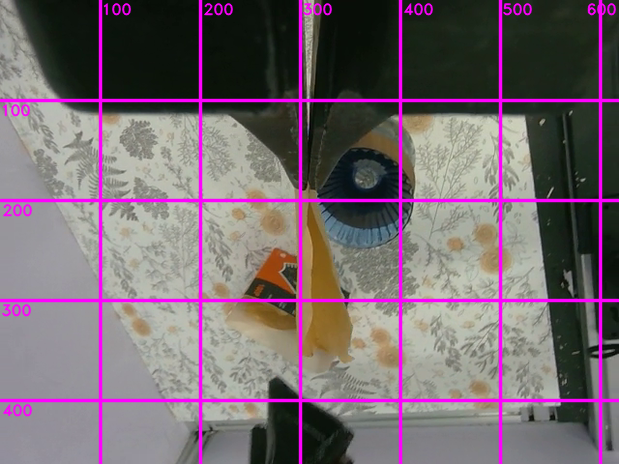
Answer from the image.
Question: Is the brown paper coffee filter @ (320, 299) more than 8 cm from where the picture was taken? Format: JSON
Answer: {"answer": true}

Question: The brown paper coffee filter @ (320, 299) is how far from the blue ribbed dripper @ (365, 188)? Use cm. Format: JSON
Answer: {"answer_cm": 27.2}

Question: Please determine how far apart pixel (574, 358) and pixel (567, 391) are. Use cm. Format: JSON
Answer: {"answer_cm": 5.5}

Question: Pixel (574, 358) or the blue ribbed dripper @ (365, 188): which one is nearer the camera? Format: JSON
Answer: {"answer": "blue ribbed dripper @ (365, 188)"}

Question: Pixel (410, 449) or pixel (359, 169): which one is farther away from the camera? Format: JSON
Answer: {"answer": "pixel (410, 449)"}

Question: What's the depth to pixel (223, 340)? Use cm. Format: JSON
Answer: {"answer_cm": 66.4}

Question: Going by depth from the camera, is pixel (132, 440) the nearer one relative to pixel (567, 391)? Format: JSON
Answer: {"answer": false}

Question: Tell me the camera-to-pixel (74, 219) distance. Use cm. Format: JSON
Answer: {"answer_cm": 63.5}

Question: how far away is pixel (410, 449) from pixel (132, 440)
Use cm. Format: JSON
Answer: {"answer_cm": 49.6}

